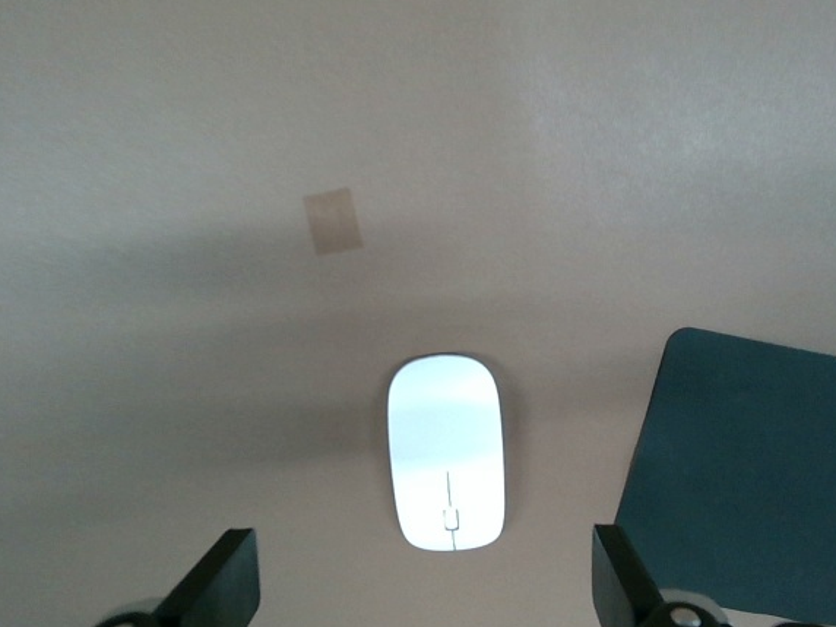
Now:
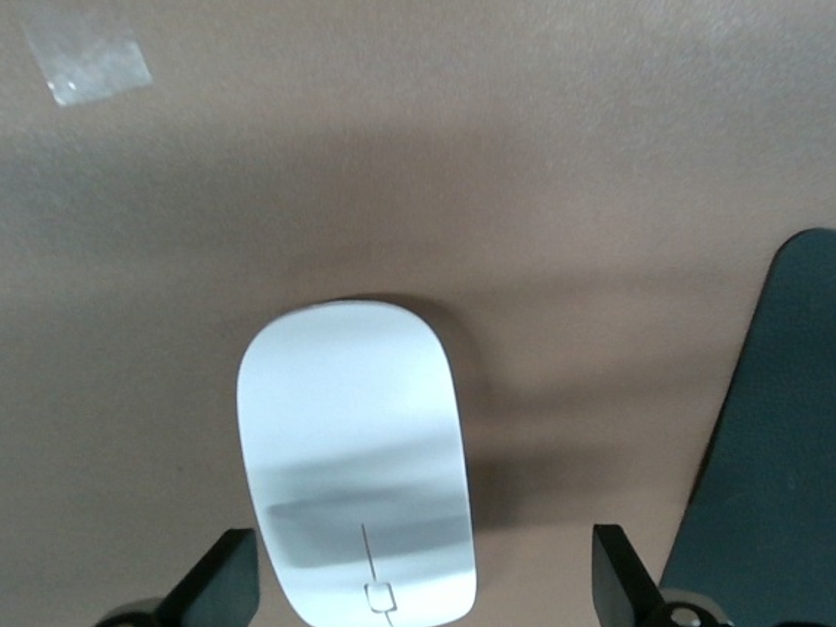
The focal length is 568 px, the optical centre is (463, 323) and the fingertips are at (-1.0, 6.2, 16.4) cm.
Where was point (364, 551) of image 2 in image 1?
[446, 487]
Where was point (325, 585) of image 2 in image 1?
[421, 509]
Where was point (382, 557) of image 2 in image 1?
[455, 492]
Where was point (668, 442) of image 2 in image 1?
[614, 441]
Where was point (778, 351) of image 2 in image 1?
[673, 393]
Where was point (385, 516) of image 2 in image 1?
[459, 469]
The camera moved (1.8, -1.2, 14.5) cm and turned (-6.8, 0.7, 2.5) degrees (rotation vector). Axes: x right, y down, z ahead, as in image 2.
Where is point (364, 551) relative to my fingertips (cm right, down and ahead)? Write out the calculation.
Match in image 1: (446, 487)
Lens distortion: small
Corrected for the turn = (446, 487) rotated by (6.8, -0.7, -2.5) degrees = (445, 417)
Shift in y = 417 - 551 = -134 px
Pixels from centre = 417 - 323 = 94 px
Depth = (focal length × move down - pixels from centre × move ahead) / shift = (568 × (-1.2) - 94 × 14.5) / (-134) = (-681.6 - 1363) / (-134) = -2044.6 / (-134) = 15.3 cm
Right of the camera = (x - centre x) × depth / focal length = (364 - 463) × 15.3 / 568 = -2.7 cm
Down from the camera = (y - centre y) × depth / focal length = (551 - 323) × 15.3 / 568 = 6.1 cm
From the fingertips = (right, down, depth) - fingertips = (-2.7, 6.1, 15.3) - (-1.0, 6.2, 16.4) = (-1.7, -0.1, -1.1) cm
Between the fingers? yes
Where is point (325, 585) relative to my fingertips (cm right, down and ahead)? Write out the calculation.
Match in image 1: (421, 509)
Lens distortion: small
Corrected for the turn = (421, 509) rotated by (6.8, -0.7, -2.5) degrees = (422, 439)
Shift in y = 439 - 585 = -146 px
Pixels from centre = 439 - 323 = 116 px
Depth = (focal length × move down - pixels from centre × move ahead) / shift = (568 × (-1.2) - 116 × 14.5) / (-146) = (-681.6 - 1682) / (-146) = -2363.6 / (-146) = 16.2 cm
Right of the camera = (x - centre x) × depth / focal length = (325 - 463) × 16.2 / 568 = -3.9 cm
Down from the camera = (y - centre y) × depth / focal length = (585 - 323) × 16.2 / 568 = 7.5 cm
From the fingertips = (right, down, depth) - fingertips = (-3.9, 7.5, 16.2) - (-1.0, 6.2, 16.4) = (-2.9, 1.3, -0.2) cm
Between the fingers? maybe
